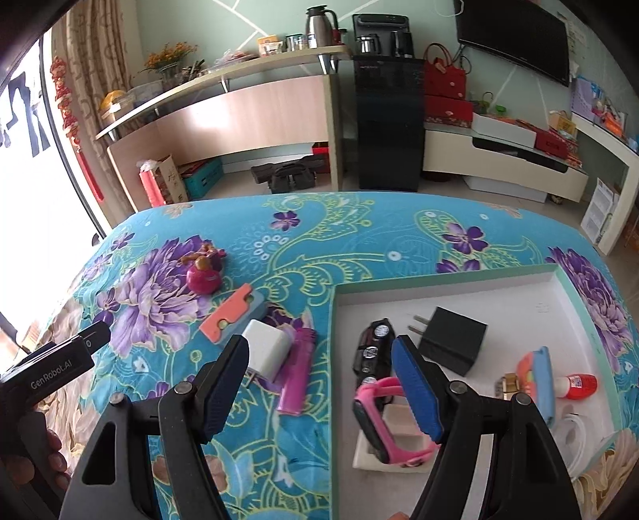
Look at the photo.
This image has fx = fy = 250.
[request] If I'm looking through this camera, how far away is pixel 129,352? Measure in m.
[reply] Maybe 0.218 m.
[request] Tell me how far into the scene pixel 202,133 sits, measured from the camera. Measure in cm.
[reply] The depth is 123.6 cm.
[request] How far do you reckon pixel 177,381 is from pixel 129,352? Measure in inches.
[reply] Around 3.6 in.
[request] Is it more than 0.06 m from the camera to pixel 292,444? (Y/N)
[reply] Y
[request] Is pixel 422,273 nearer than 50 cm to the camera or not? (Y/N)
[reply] Y
